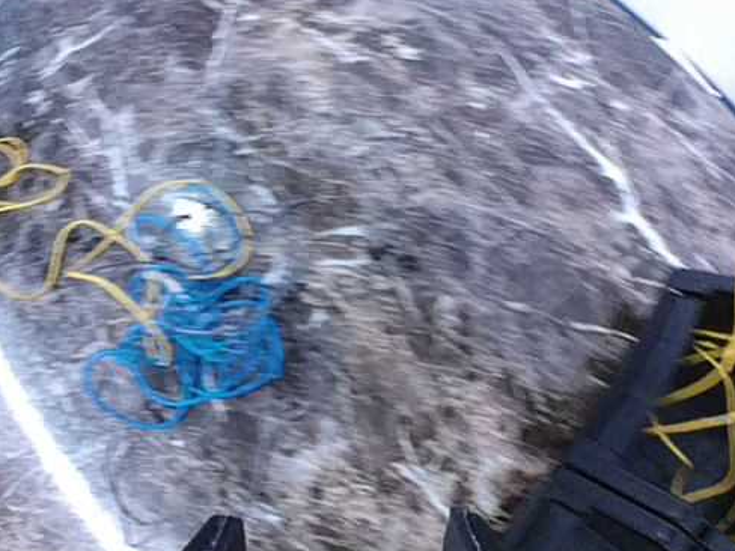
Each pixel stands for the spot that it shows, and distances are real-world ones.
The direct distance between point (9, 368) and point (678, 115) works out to 46 centimeters.
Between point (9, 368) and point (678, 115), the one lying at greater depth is point (678, 115).
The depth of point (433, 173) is 28 centimeters.
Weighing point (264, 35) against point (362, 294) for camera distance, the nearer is point (362, 294).
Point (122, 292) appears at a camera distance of 26 centimeters.
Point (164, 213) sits 27 centimeters from the camera.
